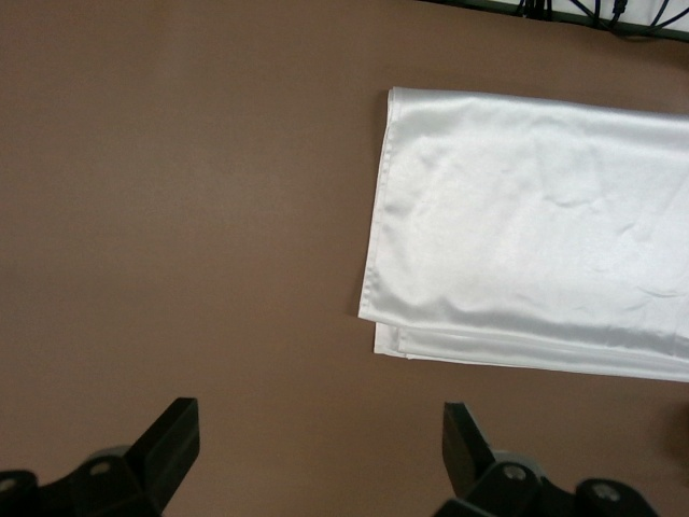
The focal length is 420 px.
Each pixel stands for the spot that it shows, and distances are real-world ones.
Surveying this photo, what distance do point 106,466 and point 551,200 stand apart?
582 mm

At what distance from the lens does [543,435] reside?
587 mm

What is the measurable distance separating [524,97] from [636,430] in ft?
1.608

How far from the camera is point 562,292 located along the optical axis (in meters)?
0.568

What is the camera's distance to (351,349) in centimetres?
57.9

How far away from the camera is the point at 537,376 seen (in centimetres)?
58.1

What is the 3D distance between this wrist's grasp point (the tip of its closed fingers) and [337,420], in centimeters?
45.0

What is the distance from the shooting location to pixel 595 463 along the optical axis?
0.589 metres

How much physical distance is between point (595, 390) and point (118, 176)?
2.376ft

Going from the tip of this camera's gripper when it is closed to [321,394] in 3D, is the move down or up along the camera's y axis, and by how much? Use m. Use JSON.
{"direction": "down", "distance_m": 0.122}

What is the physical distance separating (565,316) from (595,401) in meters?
0.133

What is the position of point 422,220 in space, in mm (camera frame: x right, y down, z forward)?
(101, -58, 564)

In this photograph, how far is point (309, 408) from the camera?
584 mm

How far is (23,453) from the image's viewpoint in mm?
584

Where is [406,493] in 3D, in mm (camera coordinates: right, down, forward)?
(84, 330, 593)

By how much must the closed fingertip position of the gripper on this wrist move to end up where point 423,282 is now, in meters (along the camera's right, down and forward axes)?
(0.113, -0.036, 0.402)

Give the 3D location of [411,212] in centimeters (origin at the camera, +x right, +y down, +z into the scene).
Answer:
(8.6, -6.8, 56.3)

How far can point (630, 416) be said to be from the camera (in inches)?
23.01

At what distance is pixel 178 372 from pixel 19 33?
0.498 metres

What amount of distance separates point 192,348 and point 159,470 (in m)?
0.489

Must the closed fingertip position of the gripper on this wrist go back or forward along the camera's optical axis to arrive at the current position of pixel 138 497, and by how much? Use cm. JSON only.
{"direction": "back", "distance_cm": 7.0}

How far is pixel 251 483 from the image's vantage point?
0.591m
